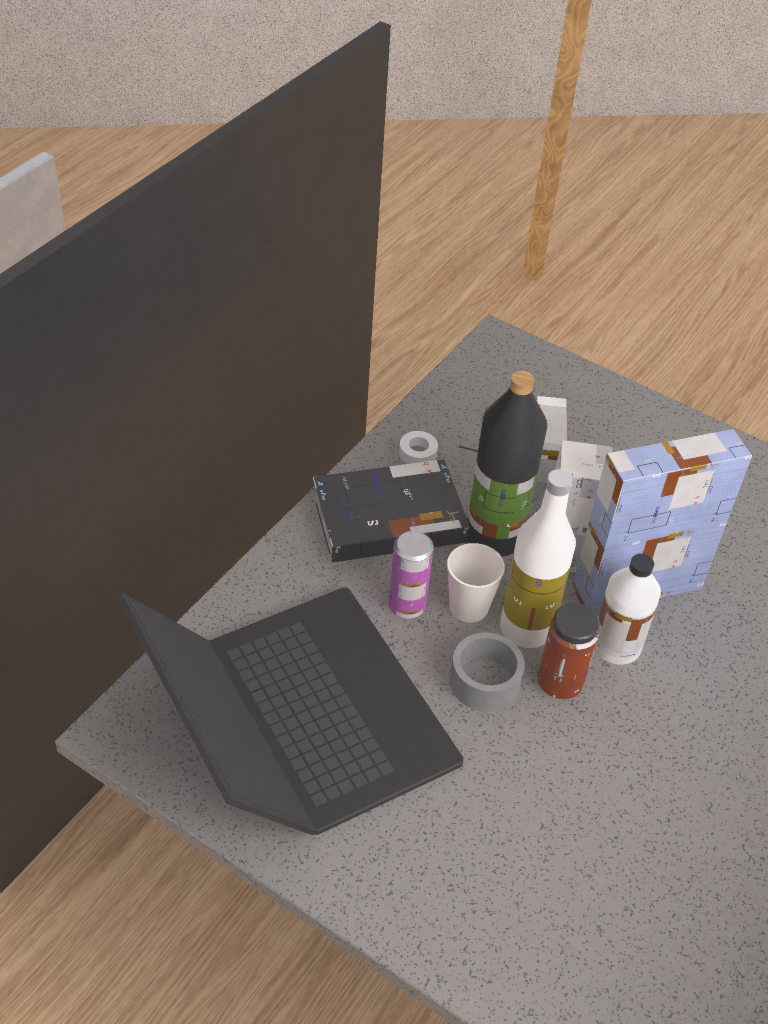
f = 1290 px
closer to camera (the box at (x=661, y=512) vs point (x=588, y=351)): The box at (x=661, y=512)
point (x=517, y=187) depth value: 12.5 ft
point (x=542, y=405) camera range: 6.5 ft
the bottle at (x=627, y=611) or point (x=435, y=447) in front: The bottle at (x=627, y=611)
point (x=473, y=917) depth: 5.0 ft
